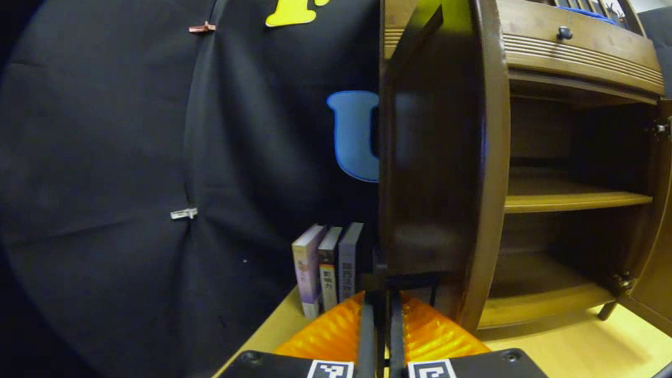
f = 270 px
Prompt: Can you tell how far the surface at column 529, row 301 is from the camera?
[a] 0.285 m [b] 0.430 m
Response: b

Prompt: The surface at column 202, row 202 and the surface at column 545, row 102: which of them is farther from the lens?
[a] the surface at column 202, row 202 [b] the surface at column 545, row 102
Response: a

Prompt: How far does the camera sit from the surface at column 367, row 79?
[a] 0.756 m [b] 1.162 m [c] 0.321 m [d] 0.492 m
Response: a

Prompt: I need to know which is nearer the camera, the surface at column 536, row 147 or the surface at column 323, row 73.
[a] the surface at column 536, row 147 [b] the surface at column 323, row 73
Response: a

Prompt: Camera-to-surface at column 586, row 163 range?
[a] 0.326 m [b] 0.485 m
Response: b

